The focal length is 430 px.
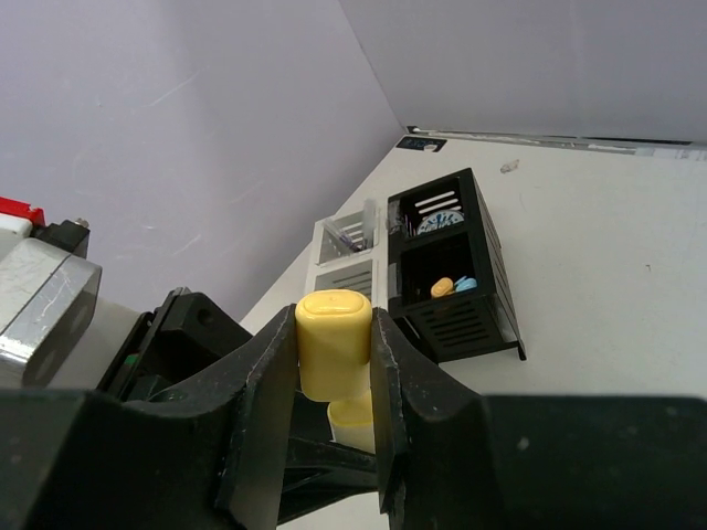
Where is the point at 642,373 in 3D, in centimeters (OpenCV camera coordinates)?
(27.4, 9.7, 40.6)

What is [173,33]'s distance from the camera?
1.967 feet

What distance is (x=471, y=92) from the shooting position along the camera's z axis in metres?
0.72

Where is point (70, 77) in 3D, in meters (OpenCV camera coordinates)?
(-0.360, -0.245, 0.542)

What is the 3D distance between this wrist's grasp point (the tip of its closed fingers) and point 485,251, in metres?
0.30

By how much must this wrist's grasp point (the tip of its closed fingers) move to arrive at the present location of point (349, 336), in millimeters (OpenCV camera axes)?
(5, 3, -19)

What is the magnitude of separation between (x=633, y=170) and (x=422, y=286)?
0.32 m

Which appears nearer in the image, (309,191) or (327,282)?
(327,282)

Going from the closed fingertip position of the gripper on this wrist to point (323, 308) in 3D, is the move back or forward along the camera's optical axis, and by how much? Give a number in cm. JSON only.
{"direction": "back", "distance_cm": 2.1}

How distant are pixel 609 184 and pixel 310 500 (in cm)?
55.0

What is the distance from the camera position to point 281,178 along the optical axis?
30.46 inches

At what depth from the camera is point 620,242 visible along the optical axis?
50.1cm

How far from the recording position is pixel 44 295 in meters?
0.12

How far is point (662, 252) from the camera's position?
1.542 ft

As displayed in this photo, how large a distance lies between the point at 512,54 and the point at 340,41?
0.31 m

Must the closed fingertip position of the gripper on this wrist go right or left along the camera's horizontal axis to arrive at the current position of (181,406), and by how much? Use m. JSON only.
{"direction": "left", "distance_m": 0.021}

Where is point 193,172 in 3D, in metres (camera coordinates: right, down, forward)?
(-0.250, -0.154, 0.674)

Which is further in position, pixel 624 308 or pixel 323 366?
pixel 624 308

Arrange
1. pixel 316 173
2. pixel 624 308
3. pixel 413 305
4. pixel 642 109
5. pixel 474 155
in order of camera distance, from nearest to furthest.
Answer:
pixel 413 305 → pixel 624 308 → pixel 642 109 → pixel 474 155 → pixel 316 173

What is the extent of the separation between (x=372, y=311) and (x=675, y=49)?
0.57m

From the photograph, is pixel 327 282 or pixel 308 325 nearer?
pixel 308 325

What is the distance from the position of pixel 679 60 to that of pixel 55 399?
0.66m

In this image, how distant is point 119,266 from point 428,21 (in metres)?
0.60

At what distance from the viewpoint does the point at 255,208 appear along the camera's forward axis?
759mm

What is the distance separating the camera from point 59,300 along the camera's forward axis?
12.6cm

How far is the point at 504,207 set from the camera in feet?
2.04

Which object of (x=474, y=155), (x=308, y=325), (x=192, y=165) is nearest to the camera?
(x=308, y=325)
